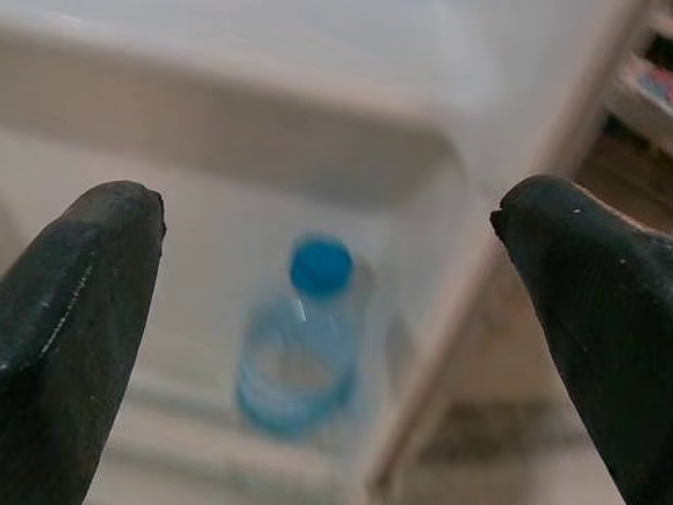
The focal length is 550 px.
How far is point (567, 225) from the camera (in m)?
0.084
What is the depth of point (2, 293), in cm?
6.3
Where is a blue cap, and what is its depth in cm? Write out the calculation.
Pixel: (321, 266)
Endpoints: (314, 297), (328, 237)
Apparent size = √((328 − 314)² + (297 − 237)²) = 62 px
True size ≈ 3.3 cm
Depth = focal length × true size ÷ apparent size = 550 × 3.3 ÷ 62 = 29.3 cm
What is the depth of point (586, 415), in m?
0.077
